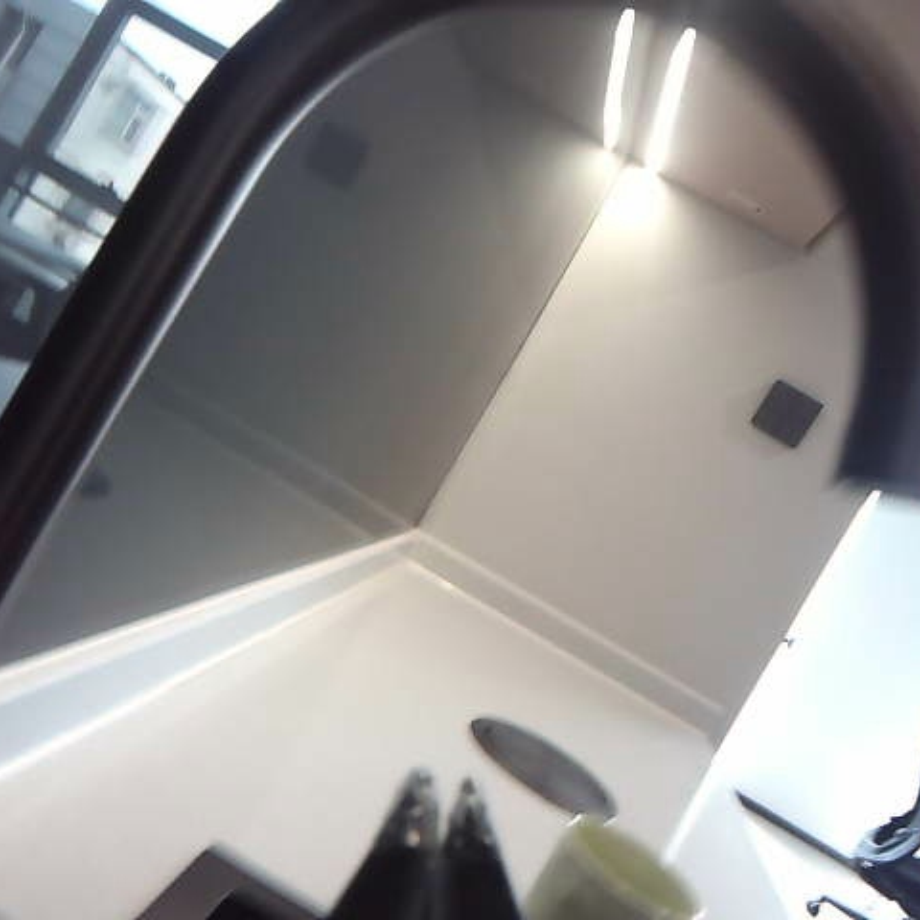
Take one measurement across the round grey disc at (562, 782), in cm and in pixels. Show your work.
True span ≈ 16.2 cm
Opposite edges: (475, 719), (610, 817)
Apparent span = √((610 - 475)² + (817 - 719)²) = 167 px
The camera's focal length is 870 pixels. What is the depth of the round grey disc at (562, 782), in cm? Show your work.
Distance from the camera = focal length · true span / apparent span = 870 · 16.2 / 167 = 84.4 cm
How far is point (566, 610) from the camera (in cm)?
140.3
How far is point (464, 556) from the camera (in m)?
1.418
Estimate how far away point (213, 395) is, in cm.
52.1
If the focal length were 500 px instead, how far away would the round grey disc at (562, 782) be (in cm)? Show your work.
Distance from the camera = focal length · true span / apparent span = 500 · 16.2 / 167 = 48.5 cm
